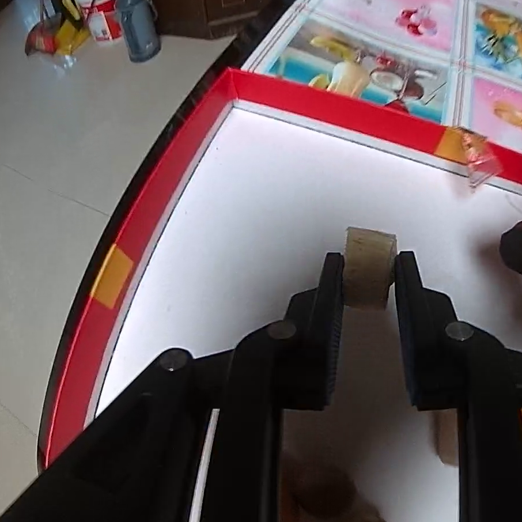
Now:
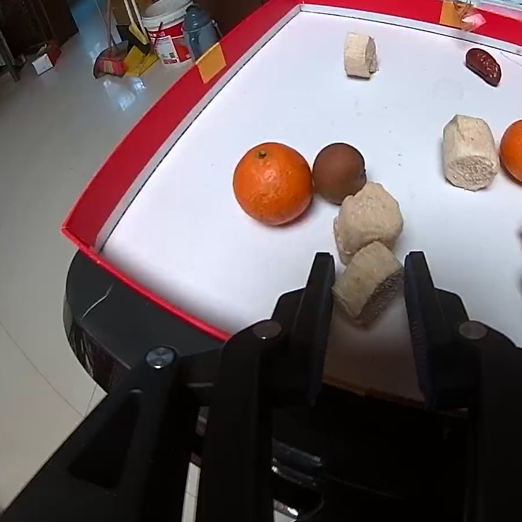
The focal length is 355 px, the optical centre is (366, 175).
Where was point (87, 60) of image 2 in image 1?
[21, 30]
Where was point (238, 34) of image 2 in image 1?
[142, 208]
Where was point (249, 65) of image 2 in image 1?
[166, 242]
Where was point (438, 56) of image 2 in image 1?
[431, 220]
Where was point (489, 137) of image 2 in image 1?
hidden
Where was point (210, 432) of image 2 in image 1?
on the gripper
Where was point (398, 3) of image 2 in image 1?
[380, 120]
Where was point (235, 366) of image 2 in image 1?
on the gripper
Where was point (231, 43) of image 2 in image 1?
[136, 227]
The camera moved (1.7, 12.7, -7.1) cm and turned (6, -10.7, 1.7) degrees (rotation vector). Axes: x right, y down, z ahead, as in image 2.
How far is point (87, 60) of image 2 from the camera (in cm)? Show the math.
Match in image 1: (21, 30)
Lens distortion: too large to triangulate
Estimated depth ~ 186.2 cm
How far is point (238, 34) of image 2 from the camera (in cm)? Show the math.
Match in image 1: (142, 208)
Lens distortion: too large to triangulate
Estimated depth ~ 21.6 cm
